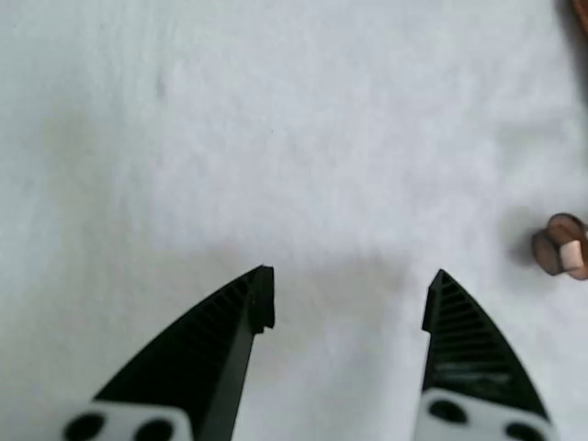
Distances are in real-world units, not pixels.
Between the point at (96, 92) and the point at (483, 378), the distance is sixteen centimetres.
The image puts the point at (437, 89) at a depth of fourteen centimetres.
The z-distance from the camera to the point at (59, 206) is sixteen centimetres.
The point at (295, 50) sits fifteen centimetres from the camera.
